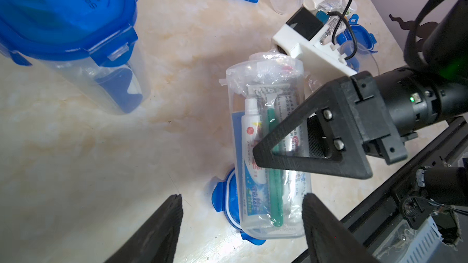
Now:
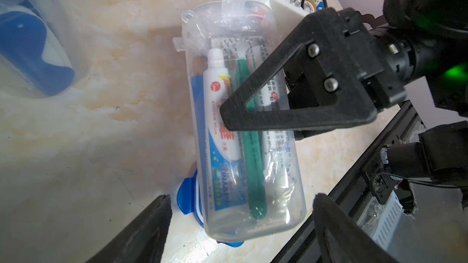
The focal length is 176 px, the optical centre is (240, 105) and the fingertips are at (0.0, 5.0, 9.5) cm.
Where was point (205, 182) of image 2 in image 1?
[241, 196]
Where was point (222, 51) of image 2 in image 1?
[256, 101]
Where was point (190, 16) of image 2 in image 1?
[233, 72]
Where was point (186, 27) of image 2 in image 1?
[230, 77]
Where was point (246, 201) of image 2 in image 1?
[269, 213]
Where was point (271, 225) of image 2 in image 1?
[288, 230]
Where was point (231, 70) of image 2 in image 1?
[262, 116]
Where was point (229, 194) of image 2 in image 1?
[257, 206]
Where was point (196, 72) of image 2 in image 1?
[235, 108]
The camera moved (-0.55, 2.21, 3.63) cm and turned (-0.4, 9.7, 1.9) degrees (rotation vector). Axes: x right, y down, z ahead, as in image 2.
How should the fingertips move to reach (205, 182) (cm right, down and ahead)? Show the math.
In image 1: (241, 196)
Lens distortion: small, but non-square pixels can throw off triangulation
Depth by eye ≈ 10.4 cm
Right of the camera ≈ -2.1 cm
Down from the camera ≈ 4.3 cm
From the fingertips = (right, down, depth) - fingertips = (-2.1, 4.3, 10.4) - (0.0, 5.0, 9.5) = (-2.1, -0.7, 0.9) cm
If I closed now, would that point be between the fingertips? maybe
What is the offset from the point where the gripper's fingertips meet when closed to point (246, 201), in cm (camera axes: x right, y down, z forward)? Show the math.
In image 1: (269, 213)
Lens distortion: small
Corrected for the turn = (269, 213) rotated by (0.4, -9.7, -1.9) degrees = (242, 209)
Shift in y = 209 - 201 = 8 px, too small to triangulate
Depth by eye ≈ 10.0 cm
Right of the camera ≈ 0.3 cm
Down from the camera ≈ 5.1 cm
From the fingertips = (right, down, depth) - fingertips = (0.3, 5.1, 10.0) - (0.0, 5.0, 9.5) = (0.3, 0.1, 0.5) cm
If I closed now, would that point be between the fingertips? yes
